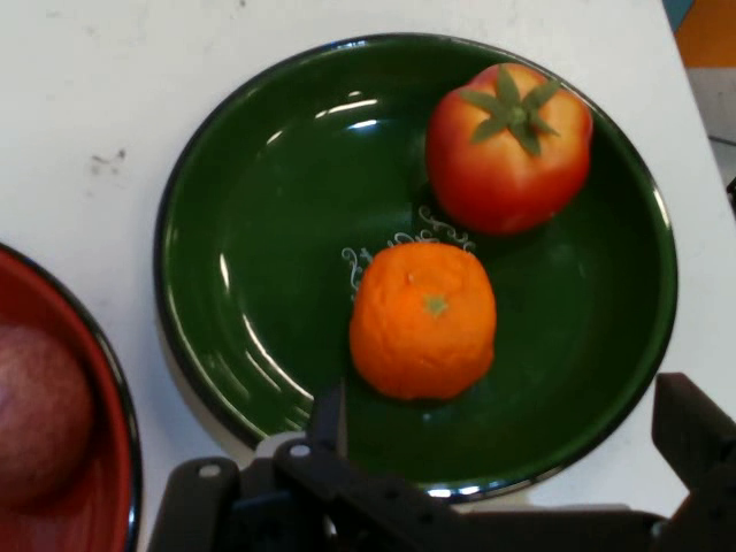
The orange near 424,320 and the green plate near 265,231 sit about 0.11 m from each other.
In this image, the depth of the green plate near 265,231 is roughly 0.33 m.
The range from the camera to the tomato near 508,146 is 0.29 m.
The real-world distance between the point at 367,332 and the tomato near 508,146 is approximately 0.10 m.
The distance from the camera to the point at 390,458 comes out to 0.28 m.
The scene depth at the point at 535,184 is 0.29 m.
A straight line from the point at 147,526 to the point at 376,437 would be 0.10 m long.
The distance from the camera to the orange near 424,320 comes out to 0.27 m.
